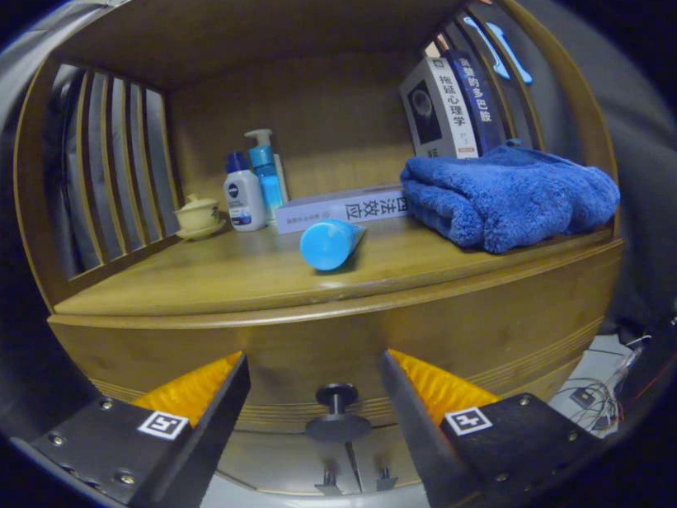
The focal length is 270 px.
How far off is the small lidded cup at (x=196, y=216) from whoever took this picture? Answer: approximately 40.3 centimeters
The flat book at (x=340, y=208) — depth? Answer: approximately 35.6 centimeters
Tell me which of the spot at (x=317, y=165) and the drawer at (x=328, y=351) sits nearer to the lens. Answer: the drawer at (x=328, y=351)
whats closer to the camera the tube at (x=330, y=243) or the spot at (x=296, y=188) Answer: the tube at (x=330, y=243)
Of the spot at (x=249, y=416) and the spot at (x=467, y=387), which sits deeper in the scene? Answer: the spot at (x=249, y=416)
